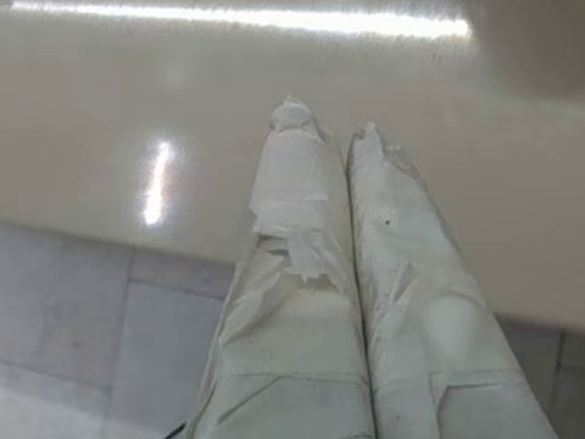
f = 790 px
Operator: Of point column 99, row 305 and point column 552, row 171, which is a longer way from the camera? Use a full sentence.
Robot: As for point column 99, row 305 and point column 552, row 171, the farther away is point column 99, row 305.
Operator: Need depth of point column 104, row 22 from the camera. (Unit: m) Use a full sentence.
Robot: The camera's distance to point column 104, row 22 comes out to 0.259 m.
Operator: Please report the distance between the lens and point column 162, row 401. (Unit: m) Use a full sentence.
Robot: Judging by eye, point column 162, row 401 is 1.247 m from the camera.
